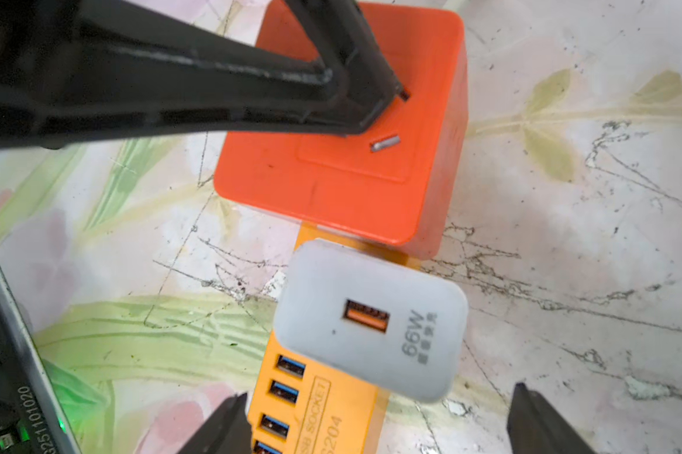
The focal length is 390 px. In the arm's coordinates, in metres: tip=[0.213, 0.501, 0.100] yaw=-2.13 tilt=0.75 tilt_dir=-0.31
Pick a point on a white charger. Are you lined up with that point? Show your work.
White charger: pixel (368, 315)
Where the gripper would land if lowered straight down: (393, 400)
Error right in the picture ≈ -0.007 m
Error up in the picture ≈ 0.022 m
Picture right, in the arm's axes = (cos(yaw), sin(yaw)) = (cos(-2.13), sin(-2.13)) = (-0.531, -0.848)
Picture up, in the arm's axes = (-sin(yaw), cos(yaw)) = (0.848, -0.531)
Move = error right × picture right + error up × picture up = -0.007 × (-0.531, -0.848) + 0.022 × (0.848, -0.531) = (0.022, -0.006) m
Goal = tip + move = (0.213, 0.501) + (0.022, -0.006) = (0.235, 0.495) m
Distance to move = √(0.022² + (-0.006)²) = 0.023 m
Lined up (within 0.02 m)? 0.023 ≥ 0.02, so no
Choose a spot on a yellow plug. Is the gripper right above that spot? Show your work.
Yellow plug: pixel (318, 412)
Where the gripper would land if lowered straight down: (393, 400)
Error right in the picture ≈ -0.036 m
Error up in the picture ≈ -0.013 m
Picture right, in the arm's axes = (cos(yaw), sin(yaw)) = (cos(-2.13), sin(-2.13)) = (-0.531, -0.848)
Picture up, in the arm's axes = (-sin(yaw), cos(yaw)) = (0.848, -0.531)
Move = error right × picture right + error up × picture up = -0.036 × (-0.531, -0.848) + (-0.013) × (0.848, -0.531) = (0.008, 0.037) m
Goal = tip + move = (0.213, 0.501) + (0.008, 0.037) = (0.221, 0.538) m
Distance to move = √(0.008² + 0.037²) = 0.038 m
Lined up (within 0.02 m)? 0.038 ≥ 0.02, so no
